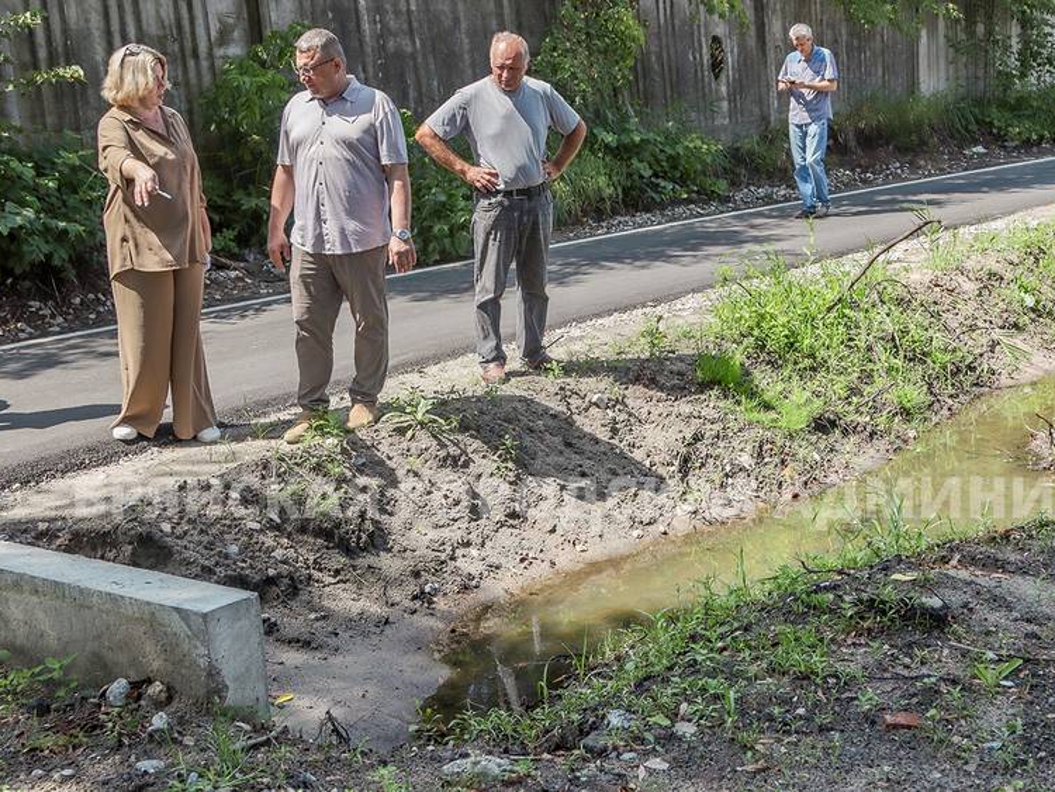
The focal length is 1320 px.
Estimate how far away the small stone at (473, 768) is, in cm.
390.2
